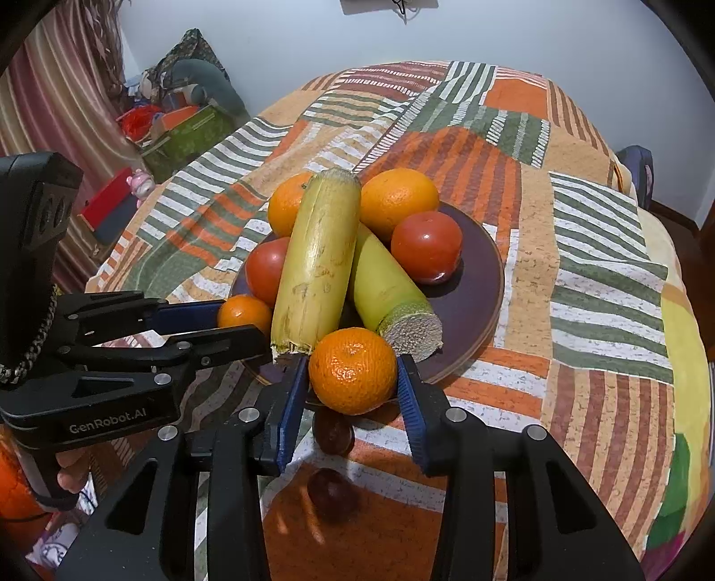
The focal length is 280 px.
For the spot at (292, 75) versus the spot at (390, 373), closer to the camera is the spot at (390, 373).
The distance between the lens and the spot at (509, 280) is 167 mm.
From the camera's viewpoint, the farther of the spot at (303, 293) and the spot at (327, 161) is the spot at (327, 161).
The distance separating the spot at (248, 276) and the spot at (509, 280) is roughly 176 mm.
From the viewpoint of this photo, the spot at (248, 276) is 171 mm away.
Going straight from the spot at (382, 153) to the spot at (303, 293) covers 251 mm.
